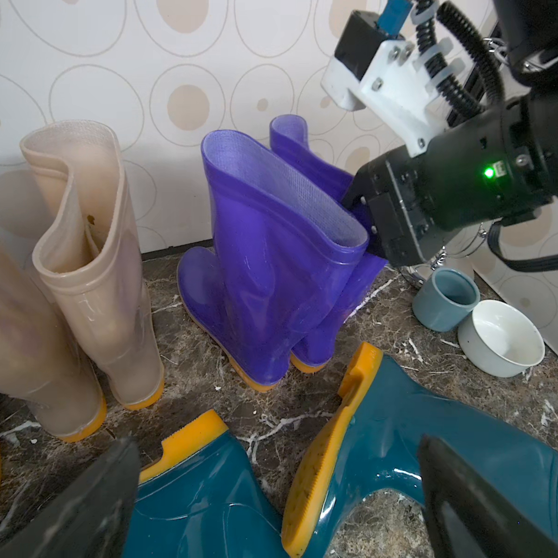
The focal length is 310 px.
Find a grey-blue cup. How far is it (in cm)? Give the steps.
Location: (449, 308)
Edges: (424, 325), (465, 275)
Size in pixels = sqrt((465 - 424)^2 + (325 - 275)^2) = 65 px
Physical size ≈ 10.0 cm
Distance = focal length * physical size / size in pixels = 310 * 10.0 / 65 = 47.7 cm
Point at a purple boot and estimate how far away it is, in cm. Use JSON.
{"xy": [260, 291], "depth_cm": 27.7}
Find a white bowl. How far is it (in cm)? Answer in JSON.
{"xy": [499, 326], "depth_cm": 52.5}
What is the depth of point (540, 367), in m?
0.509
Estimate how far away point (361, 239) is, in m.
0.216
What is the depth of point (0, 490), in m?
0.318
